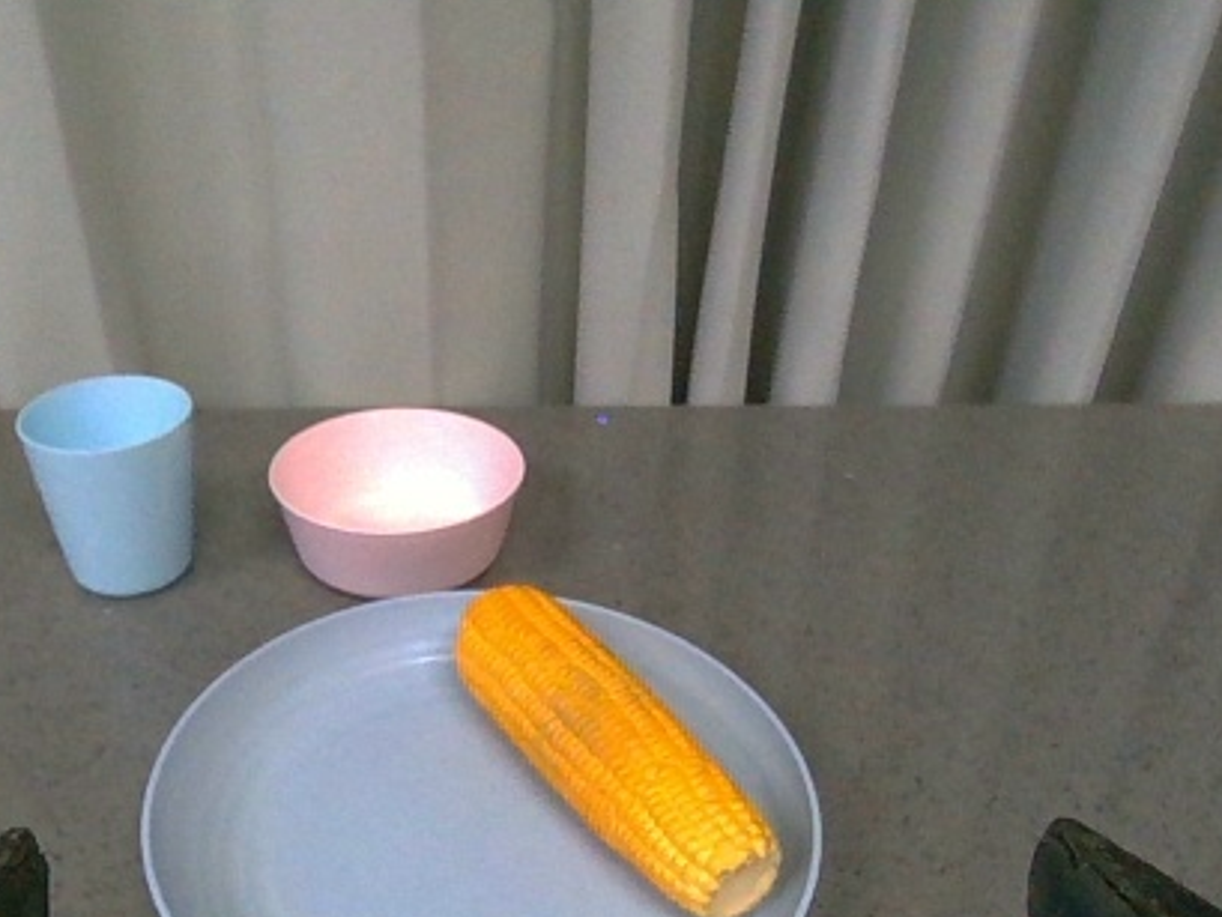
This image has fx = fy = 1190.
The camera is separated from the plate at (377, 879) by 40 cm.
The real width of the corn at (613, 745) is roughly 5 cm.
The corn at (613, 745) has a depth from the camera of 39 cm.
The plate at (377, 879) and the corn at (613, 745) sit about 9 cm from each other.
